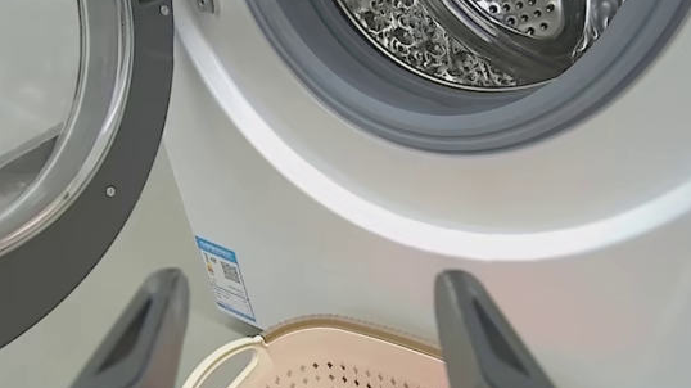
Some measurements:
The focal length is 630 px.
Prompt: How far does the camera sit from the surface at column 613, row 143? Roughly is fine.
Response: 40 centimeters

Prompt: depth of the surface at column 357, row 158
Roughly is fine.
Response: 52 centimeters

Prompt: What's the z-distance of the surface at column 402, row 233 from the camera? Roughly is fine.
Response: 51 centimeters

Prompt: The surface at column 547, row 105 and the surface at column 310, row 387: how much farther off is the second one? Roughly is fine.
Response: 16 centimeters

